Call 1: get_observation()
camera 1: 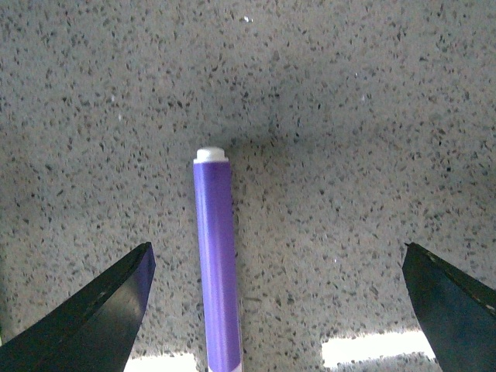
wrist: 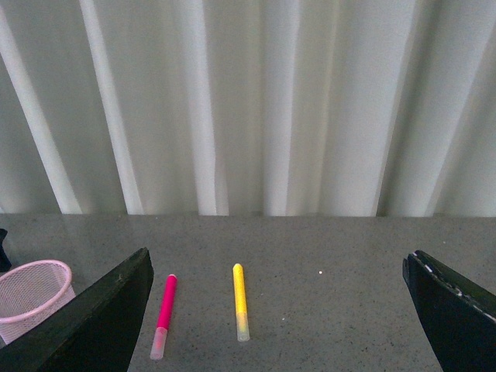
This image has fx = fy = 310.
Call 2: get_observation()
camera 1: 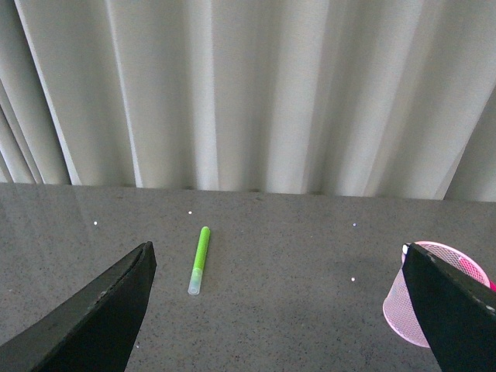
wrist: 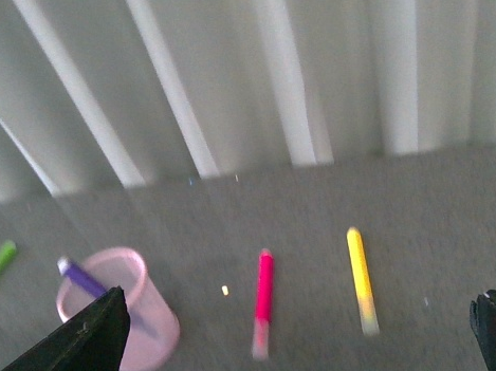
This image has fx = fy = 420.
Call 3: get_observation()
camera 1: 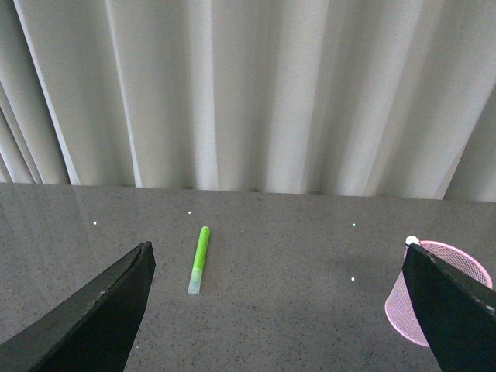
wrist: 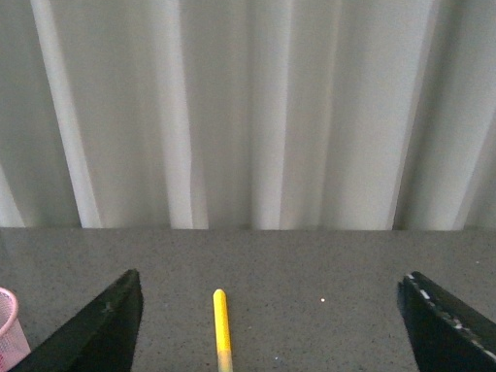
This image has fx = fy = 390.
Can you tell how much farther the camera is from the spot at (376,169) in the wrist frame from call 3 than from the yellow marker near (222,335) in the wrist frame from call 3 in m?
Approximately 0.168 m
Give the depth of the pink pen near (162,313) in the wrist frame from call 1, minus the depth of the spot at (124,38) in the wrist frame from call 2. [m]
-0.192 m
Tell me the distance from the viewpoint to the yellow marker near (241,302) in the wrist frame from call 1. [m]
Approximately 0.434 m
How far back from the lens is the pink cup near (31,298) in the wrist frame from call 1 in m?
Approximately 0.377 m
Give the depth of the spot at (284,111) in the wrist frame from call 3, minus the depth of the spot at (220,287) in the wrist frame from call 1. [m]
0.075 m
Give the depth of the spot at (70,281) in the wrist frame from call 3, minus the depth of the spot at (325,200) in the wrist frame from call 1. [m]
-0.131 m
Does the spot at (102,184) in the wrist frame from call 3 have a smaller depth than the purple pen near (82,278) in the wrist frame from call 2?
No
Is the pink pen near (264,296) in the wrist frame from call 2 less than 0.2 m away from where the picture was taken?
No
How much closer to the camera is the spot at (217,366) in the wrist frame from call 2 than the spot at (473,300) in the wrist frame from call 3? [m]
0.089 m
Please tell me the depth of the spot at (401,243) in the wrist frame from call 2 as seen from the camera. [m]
Approximately 0.468 m
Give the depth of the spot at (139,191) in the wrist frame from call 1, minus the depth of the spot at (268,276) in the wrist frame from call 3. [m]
0.090 m
